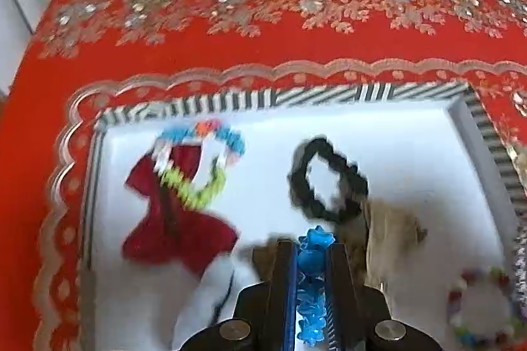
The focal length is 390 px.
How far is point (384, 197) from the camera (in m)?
0.30
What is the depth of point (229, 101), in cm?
30.2
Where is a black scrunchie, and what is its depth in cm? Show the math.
Pixel: (352, 185)
Endpoints: (303, 213), (347, 162)
Size in pixels = √((347 − 303)² + (213 − 162)²) = 67 px
True size ≈ 5.3 cm
Distance from the camera = focal length × true size / size in pixels = 390 × 5.3 / 67 = 30.9 cm
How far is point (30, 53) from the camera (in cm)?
36.2
